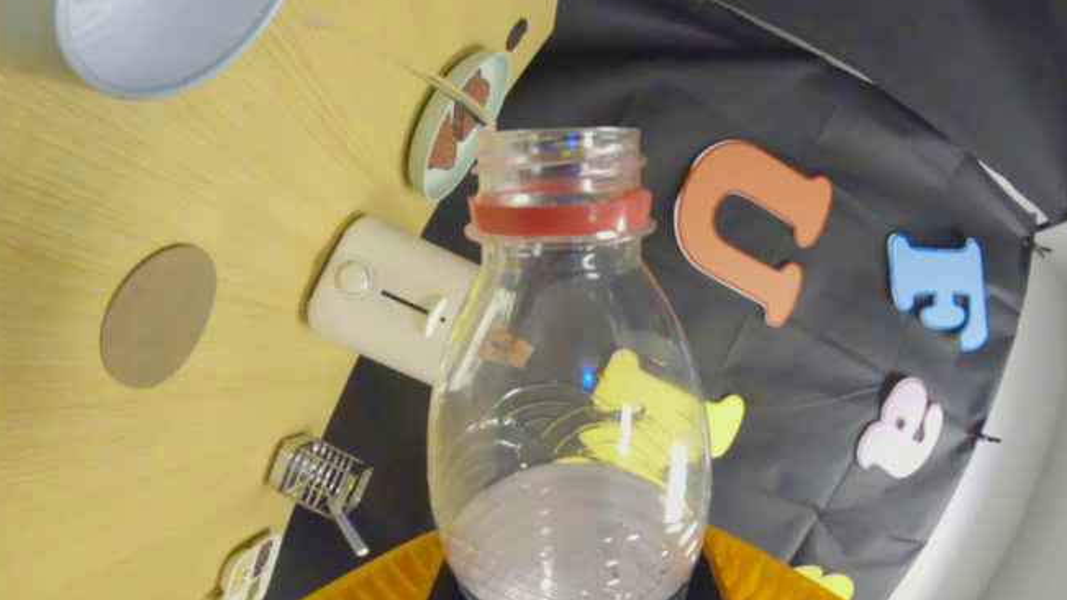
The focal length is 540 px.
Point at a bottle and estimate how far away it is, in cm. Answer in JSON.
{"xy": [567, 451], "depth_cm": 8.9}
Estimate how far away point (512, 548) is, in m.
0.09
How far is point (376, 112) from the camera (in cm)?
41.0
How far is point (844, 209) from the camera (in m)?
1.01
